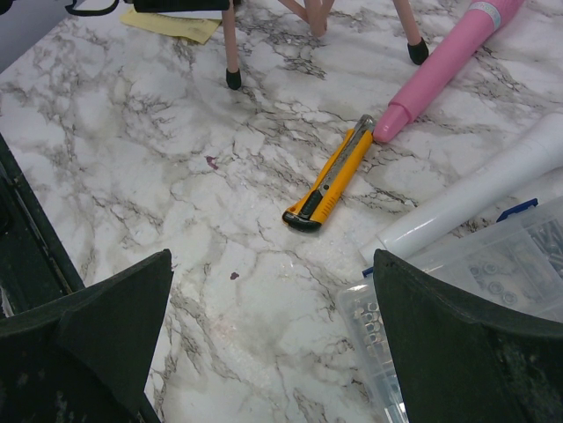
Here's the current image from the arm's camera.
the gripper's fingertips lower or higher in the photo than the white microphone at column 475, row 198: Lower.
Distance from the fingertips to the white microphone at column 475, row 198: 22 centimeters.
